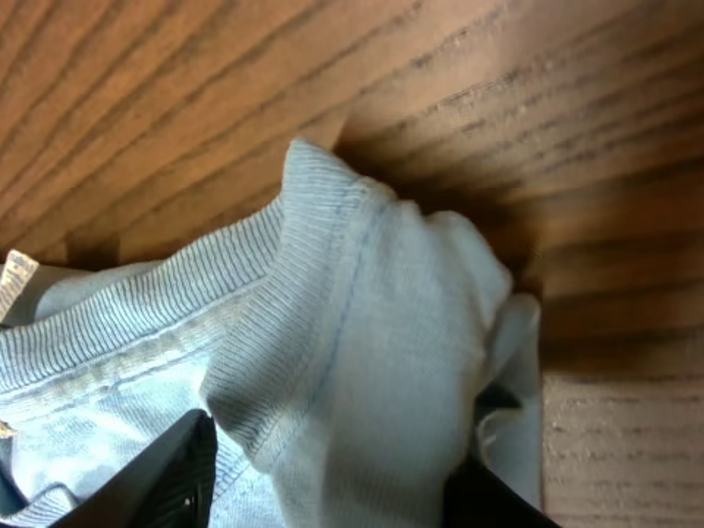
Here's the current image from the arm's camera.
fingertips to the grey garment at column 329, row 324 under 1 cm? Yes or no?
no
